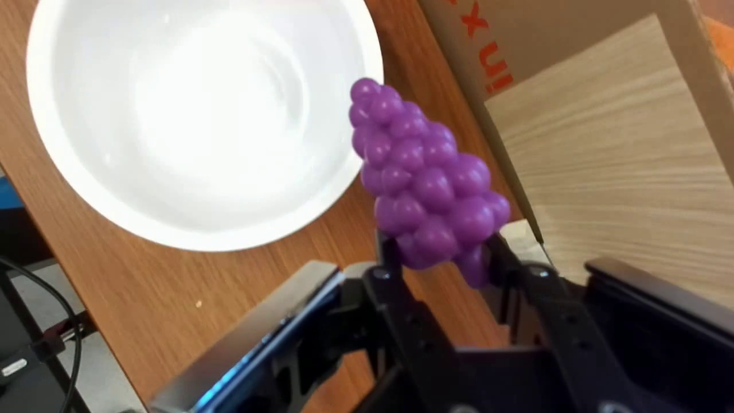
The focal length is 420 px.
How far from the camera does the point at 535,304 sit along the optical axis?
10.3cm

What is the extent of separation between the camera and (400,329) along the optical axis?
0.094 meters

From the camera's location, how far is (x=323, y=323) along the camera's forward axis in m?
0.102

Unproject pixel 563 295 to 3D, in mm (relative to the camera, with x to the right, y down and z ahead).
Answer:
(51, 23, 110)

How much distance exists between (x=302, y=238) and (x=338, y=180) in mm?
92

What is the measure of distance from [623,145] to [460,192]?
17.5 centimetres

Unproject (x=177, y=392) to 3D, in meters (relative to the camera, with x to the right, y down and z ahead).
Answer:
(-0.037, 0.036, 0.081)

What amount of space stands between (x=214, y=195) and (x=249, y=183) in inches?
1.01

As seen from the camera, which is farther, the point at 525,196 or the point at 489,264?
the point at 525,196

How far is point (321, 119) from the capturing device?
11.95 inches

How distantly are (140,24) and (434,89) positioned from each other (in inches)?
8.62

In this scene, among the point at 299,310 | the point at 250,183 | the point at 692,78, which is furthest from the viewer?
the point at 250,183

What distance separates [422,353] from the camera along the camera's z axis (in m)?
0.086

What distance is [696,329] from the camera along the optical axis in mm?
96

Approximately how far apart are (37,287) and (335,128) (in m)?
0.342

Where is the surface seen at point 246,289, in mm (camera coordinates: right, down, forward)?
(-97, 65, 335)

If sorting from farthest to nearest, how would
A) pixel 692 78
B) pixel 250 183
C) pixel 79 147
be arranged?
pixel 250 183 → pixel 79 147 → pixel 692 78

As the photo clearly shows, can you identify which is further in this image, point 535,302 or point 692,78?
point 692,78

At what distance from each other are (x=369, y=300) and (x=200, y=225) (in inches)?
7.47

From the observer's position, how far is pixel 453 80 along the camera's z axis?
35.2 centimetres

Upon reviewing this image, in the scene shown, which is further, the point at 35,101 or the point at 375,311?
the point at 35,101

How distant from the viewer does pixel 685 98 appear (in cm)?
22.1

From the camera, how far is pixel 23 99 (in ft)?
1.001
